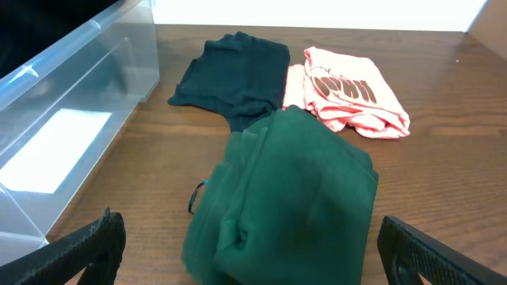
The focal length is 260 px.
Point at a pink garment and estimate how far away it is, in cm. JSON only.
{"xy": [337, 87], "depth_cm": 32.3}
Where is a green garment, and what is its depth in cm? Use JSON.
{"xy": [277, 233], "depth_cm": 17.0}
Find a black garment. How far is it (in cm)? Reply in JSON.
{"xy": [233, 82], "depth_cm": 36.6}
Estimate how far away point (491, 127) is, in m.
0.351
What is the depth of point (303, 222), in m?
0.182
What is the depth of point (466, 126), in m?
0.350
